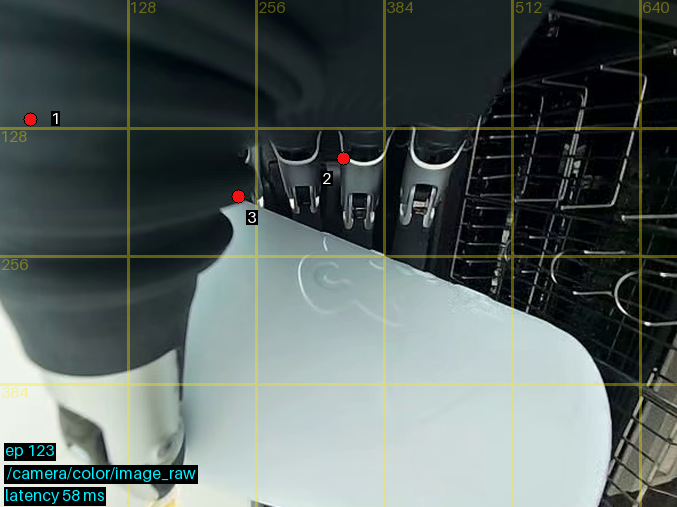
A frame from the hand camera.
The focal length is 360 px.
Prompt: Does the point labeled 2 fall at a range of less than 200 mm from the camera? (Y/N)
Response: Y

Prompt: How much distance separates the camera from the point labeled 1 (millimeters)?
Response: 37

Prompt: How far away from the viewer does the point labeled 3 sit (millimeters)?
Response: 65

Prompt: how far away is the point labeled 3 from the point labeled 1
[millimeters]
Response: 32

